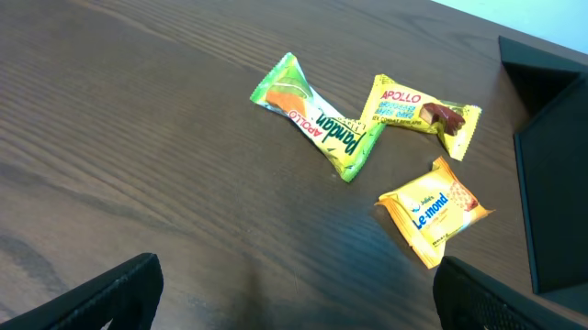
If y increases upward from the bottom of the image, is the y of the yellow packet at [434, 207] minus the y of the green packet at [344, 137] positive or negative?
Negative
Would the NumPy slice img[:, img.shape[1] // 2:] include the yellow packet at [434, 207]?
Yes
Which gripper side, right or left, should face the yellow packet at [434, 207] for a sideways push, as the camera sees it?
Right
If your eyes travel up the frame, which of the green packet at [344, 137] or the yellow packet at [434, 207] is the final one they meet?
The green packet
